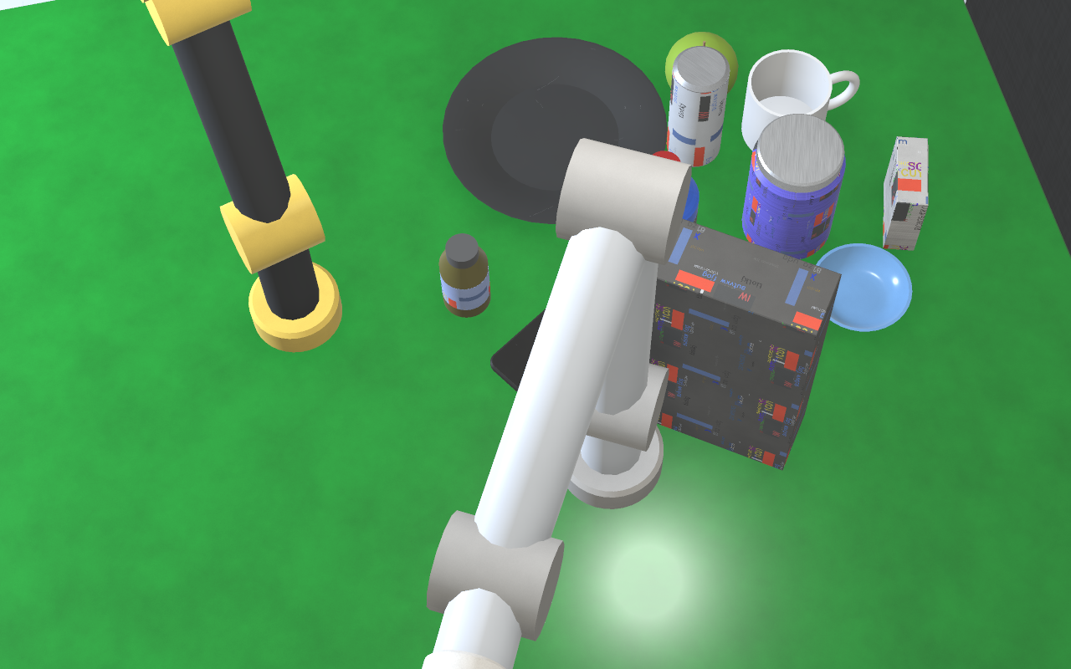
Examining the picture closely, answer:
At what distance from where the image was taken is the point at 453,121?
1801 millimetres

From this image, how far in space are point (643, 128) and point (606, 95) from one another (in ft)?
0.189

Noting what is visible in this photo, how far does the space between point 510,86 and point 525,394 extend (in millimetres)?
653

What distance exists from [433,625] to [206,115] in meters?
0.478

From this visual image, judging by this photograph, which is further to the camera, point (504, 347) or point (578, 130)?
point (578, 130)

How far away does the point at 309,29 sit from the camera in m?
1.878

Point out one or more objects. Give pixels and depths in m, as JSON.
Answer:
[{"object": "bottle", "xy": [464, 277], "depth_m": 1.656}, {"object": "can", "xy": [697, 104], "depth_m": 1.692}]

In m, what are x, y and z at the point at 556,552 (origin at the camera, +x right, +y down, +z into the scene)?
(0.015, 0.149, 1.242)

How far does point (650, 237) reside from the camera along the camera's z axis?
48.41 inches

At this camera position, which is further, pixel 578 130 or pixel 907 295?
pixel 578 130

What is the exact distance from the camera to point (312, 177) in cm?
179.3

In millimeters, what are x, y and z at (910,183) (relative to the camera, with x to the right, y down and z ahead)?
(347, -140, 1678)

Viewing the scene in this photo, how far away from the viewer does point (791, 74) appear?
70.43 inches

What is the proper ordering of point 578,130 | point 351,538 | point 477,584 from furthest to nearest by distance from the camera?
point 578,130
point 351,538
point 477,584

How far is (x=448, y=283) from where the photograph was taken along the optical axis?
166.7 centimetres

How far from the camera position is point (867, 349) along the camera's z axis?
1.693 meters

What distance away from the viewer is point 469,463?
164.6 centimetres

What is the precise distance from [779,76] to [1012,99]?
53.3 centimetres
